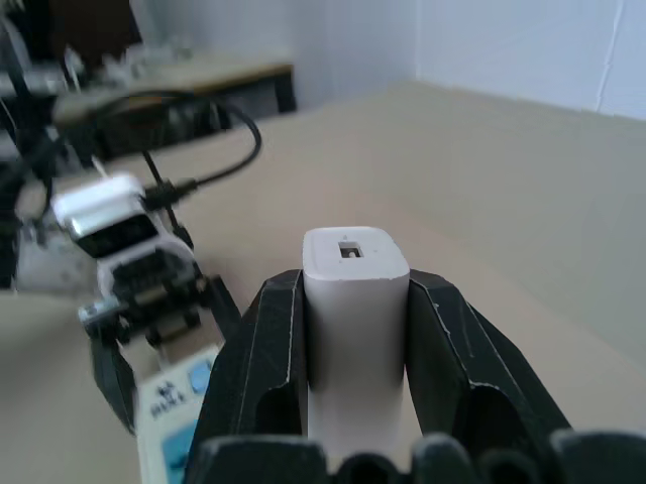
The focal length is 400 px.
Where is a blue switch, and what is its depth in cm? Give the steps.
Pixel: (200, 372)
Endpoints: (197, 393), (201, 362)
Size in pixels = √((201 − 197)² + (393 − 362)²) = 31 px
Physical size ≈ 1.9 cm
Distance = focal length × physical size ÷ size in pixels = 400 × 1.9 ÷ 31 = 24.5 cm
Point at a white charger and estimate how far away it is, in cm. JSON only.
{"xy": [355, 267], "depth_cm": 8.3}
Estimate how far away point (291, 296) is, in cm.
7.7
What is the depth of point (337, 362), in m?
0.09
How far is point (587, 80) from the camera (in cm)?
59.9
